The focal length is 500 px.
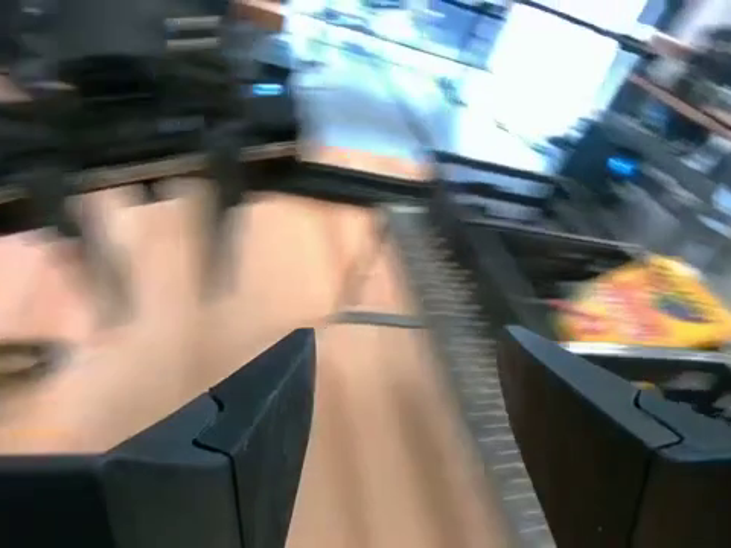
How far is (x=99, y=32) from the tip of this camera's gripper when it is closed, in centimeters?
18.9

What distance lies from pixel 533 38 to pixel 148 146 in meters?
4.480

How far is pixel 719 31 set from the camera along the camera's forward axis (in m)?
3.374

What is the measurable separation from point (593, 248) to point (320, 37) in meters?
4.291

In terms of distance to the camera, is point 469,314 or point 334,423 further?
point 334,423

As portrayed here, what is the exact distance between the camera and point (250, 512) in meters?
0.065

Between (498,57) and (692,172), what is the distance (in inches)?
73.17

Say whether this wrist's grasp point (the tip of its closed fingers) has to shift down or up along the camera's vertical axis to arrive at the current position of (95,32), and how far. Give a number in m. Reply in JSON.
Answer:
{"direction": "up", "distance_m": 0.115}

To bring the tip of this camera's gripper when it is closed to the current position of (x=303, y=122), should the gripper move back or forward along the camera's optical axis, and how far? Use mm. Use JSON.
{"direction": "forward", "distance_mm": 155}

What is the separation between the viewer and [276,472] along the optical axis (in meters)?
0.075

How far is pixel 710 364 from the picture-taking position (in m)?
0.298

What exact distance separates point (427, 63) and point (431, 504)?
442.1 cm

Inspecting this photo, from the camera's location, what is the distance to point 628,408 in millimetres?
70

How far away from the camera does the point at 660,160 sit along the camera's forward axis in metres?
3.186

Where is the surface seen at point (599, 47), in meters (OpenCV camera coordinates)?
(1.879, -1.815, 3.932)

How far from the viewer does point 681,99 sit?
10.145ft

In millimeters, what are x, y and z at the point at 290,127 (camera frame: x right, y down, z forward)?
(-40, -78, 265)

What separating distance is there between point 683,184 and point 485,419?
358.4cm

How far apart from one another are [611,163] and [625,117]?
0.374 metres

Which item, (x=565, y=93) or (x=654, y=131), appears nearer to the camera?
(x=654, y=131)

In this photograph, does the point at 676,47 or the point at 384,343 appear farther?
the point at 676,47

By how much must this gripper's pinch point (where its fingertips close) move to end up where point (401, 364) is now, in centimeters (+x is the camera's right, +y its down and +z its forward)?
(2.2, 6.9, 36.8)

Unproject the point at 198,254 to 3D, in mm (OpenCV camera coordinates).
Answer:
(-169, -19, 507)

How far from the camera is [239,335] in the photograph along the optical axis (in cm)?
44.1

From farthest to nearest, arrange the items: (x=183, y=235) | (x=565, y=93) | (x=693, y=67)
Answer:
(x=565, y=93)
(x=693, y=67)
(x=183, y=235)

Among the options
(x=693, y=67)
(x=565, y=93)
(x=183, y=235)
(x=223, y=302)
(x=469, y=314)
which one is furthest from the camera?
(x=565, y=93)

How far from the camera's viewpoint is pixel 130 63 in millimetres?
213
